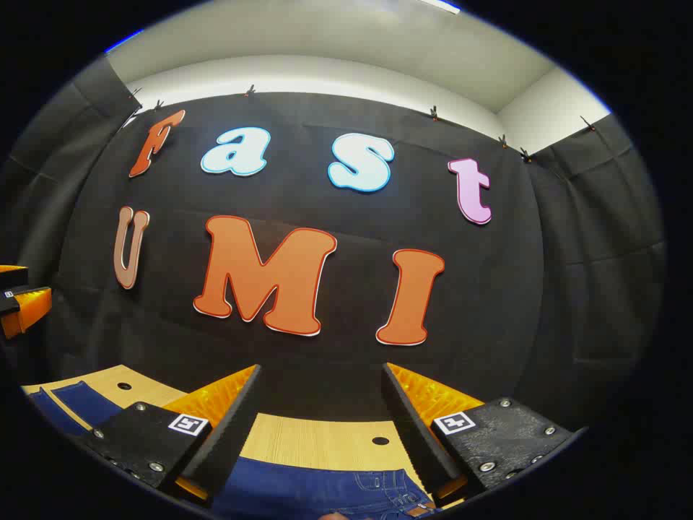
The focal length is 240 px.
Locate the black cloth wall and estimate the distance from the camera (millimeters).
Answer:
[302, 361], 551 millimeters

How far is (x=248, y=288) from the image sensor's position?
1.704 feet

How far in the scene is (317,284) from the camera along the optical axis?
1.806ft

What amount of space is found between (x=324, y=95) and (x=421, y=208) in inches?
21.18

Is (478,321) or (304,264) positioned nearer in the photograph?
(304,264)

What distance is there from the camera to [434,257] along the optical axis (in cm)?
61.6

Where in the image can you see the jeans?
(83, 400)

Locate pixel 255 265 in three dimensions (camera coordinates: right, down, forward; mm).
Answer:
(-218, 14, 522)

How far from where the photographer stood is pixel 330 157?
0.581m

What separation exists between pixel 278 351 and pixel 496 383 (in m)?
0.877

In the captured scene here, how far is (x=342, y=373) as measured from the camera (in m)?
0.571

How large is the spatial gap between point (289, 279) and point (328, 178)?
1.024 ft

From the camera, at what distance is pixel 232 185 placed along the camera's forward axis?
0.533 meters

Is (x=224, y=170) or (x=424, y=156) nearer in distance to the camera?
(x=224, y=170)

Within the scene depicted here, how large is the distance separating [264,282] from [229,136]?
514 mm

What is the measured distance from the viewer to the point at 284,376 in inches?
21.46

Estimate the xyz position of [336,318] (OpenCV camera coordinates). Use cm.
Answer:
(-2.4, 16.7, 56.1)

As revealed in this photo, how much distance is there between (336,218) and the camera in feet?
1.872
